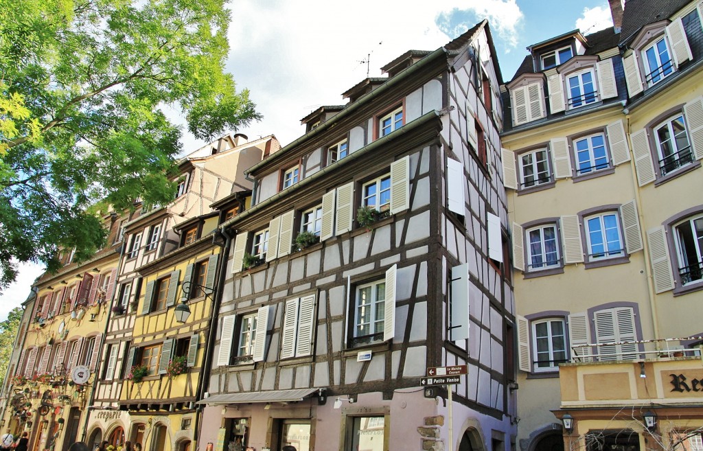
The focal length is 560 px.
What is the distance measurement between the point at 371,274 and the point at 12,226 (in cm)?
605

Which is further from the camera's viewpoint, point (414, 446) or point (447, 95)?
point (447, 95)

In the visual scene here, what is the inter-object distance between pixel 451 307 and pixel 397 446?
8.21 feet

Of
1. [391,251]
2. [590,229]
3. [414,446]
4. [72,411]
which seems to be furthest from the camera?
[72,411]

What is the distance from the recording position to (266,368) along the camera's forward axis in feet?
40.8

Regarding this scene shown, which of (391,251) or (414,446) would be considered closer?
(414,446)

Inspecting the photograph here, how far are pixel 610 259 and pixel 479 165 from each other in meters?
3.61

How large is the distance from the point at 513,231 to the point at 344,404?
21.8 ft

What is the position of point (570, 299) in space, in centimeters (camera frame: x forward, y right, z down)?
(1284, 501, 170)

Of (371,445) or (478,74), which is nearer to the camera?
(371,445)

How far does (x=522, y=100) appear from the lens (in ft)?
51.9

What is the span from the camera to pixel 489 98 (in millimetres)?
15609

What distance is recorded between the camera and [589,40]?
57.0 feet

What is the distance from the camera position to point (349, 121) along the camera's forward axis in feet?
45.1

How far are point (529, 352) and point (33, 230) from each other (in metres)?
10.3

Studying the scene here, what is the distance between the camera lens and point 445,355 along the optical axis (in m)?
9.41

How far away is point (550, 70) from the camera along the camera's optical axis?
1570 centimetres

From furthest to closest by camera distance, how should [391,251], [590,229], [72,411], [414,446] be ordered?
1. [72,411]
2. [590,229]
3. [391,251]
4. [414,446]

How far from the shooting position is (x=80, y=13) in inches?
347

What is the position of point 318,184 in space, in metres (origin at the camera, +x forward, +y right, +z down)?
(13.38, -0.79, -0.97)

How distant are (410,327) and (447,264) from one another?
1.37m

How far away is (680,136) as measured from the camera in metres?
12.4

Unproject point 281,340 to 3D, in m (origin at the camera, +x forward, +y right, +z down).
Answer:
(12.37, -1.54, 2.54)
